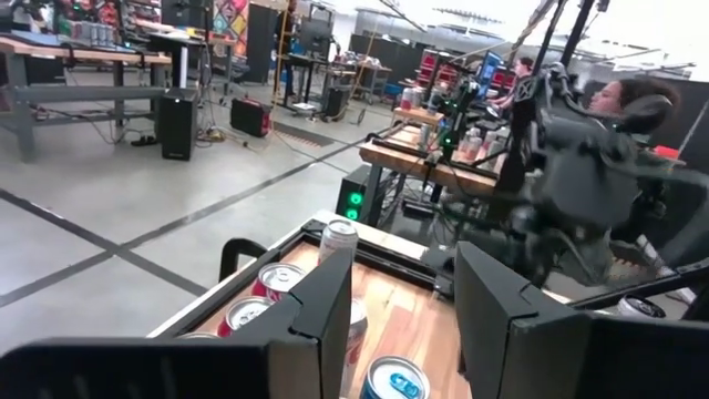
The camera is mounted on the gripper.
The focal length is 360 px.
Estimate depth: the spot at column 547, row 191. I need it in m. The depth at the spot at column 547, row 191 is 0.29 m.
What depth does the camera see the spot at column 19, row 31 at in m? The camera sees the spot at column 19, row 31 at a depth of 2.80 m.
How far away does the spot at column 358, row 40 sit from the point where this was shot in m? The camera sees the spot at column 358, row 40 at a depth of 5.44 m.
Can you estimate how far the spot at column 358, row 40 is from the spot at column 483, row 380 in m? The distance of the spot at column 483, row 380 from the spot at column 358, row 40 is about 5.91 m.
